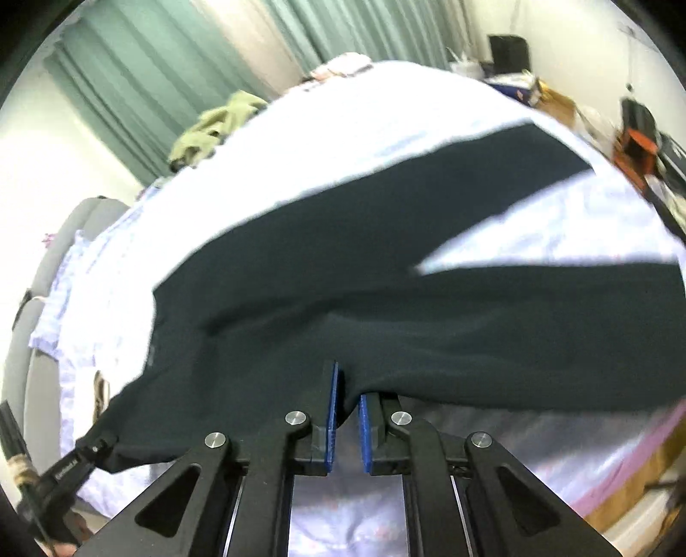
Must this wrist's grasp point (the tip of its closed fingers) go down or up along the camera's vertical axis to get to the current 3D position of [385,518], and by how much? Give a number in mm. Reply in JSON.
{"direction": "down", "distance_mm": 169}

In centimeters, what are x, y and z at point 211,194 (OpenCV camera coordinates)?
(-35.8, -26.2, 59.3)

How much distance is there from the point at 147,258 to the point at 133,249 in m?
0.246

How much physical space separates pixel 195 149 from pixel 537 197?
1283mm

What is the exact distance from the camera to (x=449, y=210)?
30.7cm

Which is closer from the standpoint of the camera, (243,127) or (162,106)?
(243,127)

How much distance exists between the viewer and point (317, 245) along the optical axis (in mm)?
343

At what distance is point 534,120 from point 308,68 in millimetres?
1799

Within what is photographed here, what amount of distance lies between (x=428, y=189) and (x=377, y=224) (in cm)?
9.3

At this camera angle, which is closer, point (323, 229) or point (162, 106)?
point (323, 229)

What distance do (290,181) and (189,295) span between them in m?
0.279

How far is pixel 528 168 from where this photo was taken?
0.991 feet

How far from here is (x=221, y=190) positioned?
58.0 centimetres

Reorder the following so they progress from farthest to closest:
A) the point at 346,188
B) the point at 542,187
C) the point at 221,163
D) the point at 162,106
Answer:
the point at 162,106, the point at 221,163, the point at 346,188, the point at 542,187

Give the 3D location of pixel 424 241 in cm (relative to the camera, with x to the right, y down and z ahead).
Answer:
(8.8, -6.2, 29.5)

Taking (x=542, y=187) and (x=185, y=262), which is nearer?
(x=542, y=187)

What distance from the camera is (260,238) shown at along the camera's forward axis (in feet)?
1.278

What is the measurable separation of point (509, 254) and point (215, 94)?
2.202 m

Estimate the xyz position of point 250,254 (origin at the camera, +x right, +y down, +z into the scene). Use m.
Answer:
(-0.140, -0.058, 0.362)

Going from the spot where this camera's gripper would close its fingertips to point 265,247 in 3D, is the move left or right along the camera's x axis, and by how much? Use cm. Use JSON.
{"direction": "left", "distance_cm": 12.0}

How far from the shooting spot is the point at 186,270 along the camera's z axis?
0.427 m

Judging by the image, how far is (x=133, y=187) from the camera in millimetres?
1666

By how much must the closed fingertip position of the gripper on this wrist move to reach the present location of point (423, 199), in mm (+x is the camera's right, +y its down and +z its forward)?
(100, -164, 200)

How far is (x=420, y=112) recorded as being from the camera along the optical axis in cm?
47.5

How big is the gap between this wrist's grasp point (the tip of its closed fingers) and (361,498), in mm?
163

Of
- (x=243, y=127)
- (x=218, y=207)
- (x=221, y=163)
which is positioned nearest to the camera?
(x=218, y=207)

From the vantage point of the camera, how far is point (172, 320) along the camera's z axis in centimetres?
35.6
